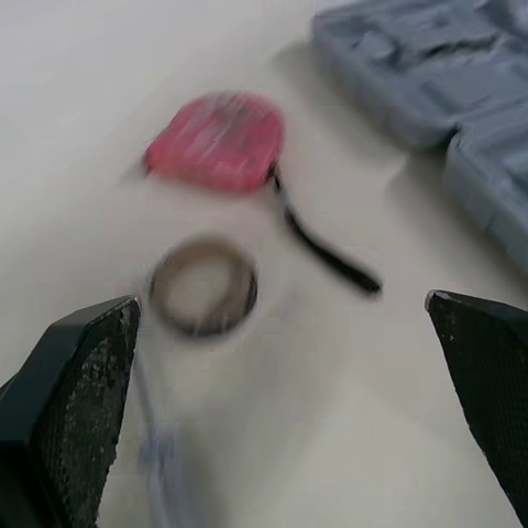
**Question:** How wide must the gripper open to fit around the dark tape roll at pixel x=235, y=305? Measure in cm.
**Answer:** About 3.9 centimetres.

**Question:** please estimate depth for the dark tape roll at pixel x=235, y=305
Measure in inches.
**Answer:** About 6.2 inches.

